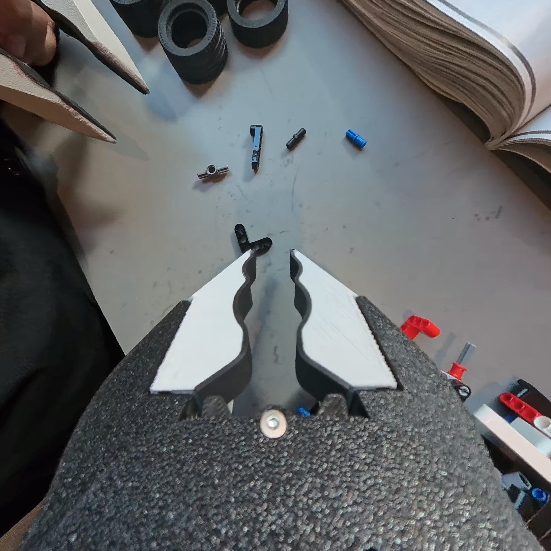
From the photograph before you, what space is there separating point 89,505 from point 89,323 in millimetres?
183

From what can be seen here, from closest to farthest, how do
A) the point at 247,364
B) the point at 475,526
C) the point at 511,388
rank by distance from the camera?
the point at 475,526, the point at 247,364, the point at 511,388

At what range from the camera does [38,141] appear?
0.626 feet

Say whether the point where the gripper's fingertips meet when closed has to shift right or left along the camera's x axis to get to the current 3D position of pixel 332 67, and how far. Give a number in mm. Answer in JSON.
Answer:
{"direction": "right", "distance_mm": 41}

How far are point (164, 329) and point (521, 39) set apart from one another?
21.5cm

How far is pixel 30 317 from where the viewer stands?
5.85 inches

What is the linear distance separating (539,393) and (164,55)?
1.144 feet

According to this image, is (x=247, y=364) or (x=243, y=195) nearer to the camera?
(x=247, y=364)

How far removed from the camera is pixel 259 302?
170 millimetres

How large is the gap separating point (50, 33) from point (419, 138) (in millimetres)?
283

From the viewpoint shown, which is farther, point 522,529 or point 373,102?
point 373,102

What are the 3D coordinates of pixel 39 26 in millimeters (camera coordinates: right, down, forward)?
(-163, -173, 160)

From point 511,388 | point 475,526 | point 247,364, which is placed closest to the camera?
point 475,526

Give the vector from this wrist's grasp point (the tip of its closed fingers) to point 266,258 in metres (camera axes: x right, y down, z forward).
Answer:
(-0.006, 0.001, 0.017)

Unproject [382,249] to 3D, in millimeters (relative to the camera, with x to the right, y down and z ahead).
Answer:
(75, -18, 161)

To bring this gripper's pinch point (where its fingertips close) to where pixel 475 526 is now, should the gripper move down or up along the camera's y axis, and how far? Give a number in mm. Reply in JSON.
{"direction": "down", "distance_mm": 56}

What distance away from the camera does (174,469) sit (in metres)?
0.04

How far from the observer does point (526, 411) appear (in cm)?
13.2

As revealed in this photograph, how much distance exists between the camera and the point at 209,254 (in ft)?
0.57

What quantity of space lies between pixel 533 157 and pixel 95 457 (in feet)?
0.78

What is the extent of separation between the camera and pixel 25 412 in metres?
0.15

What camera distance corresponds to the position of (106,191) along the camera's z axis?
0.18m

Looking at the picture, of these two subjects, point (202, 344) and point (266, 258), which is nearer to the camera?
point (202, 344)

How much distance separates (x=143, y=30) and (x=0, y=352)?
24.3 centimetres

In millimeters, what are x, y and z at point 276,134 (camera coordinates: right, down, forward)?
(1, -104, 170)

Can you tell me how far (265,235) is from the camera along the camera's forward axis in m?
0.17

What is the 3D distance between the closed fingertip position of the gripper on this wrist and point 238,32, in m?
0.16
